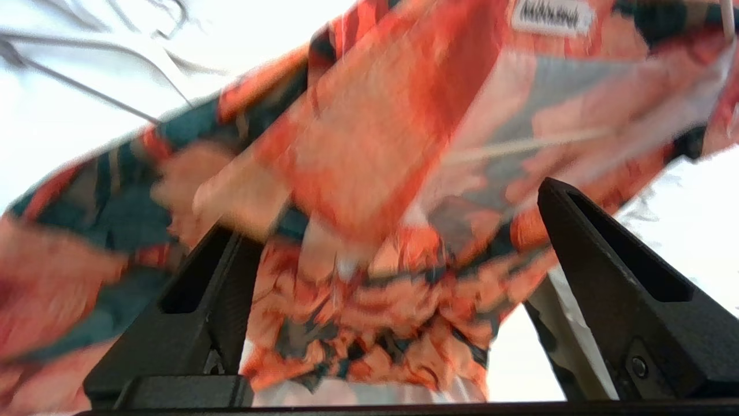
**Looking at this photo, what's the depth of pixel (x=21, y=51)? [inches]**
25.0

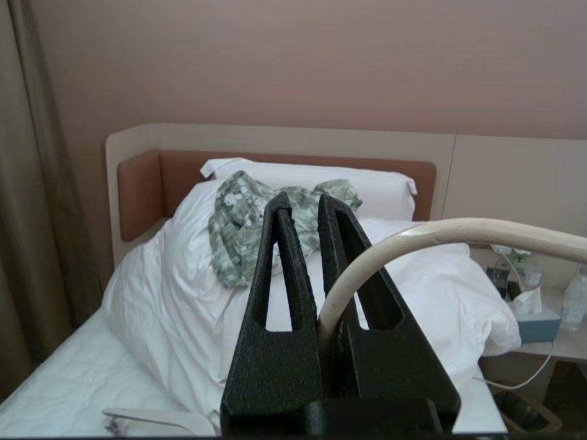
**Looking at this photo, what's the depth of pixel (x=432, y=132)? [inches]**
60.6

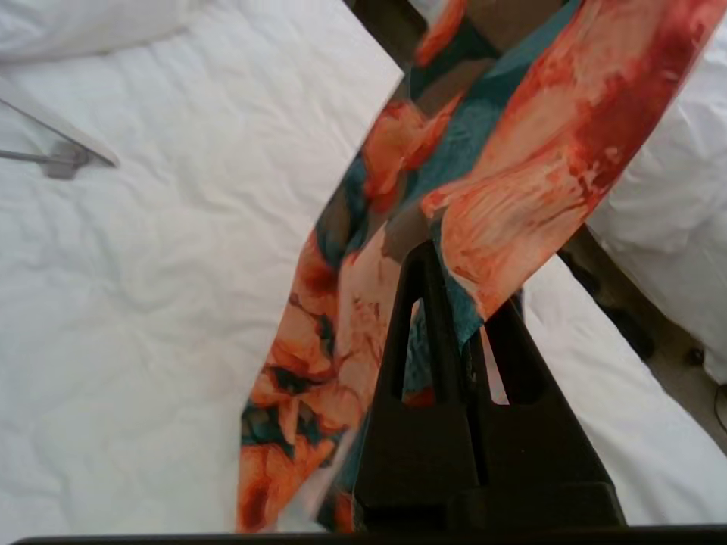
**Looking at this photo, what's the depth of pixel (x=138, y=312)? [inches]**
22.3

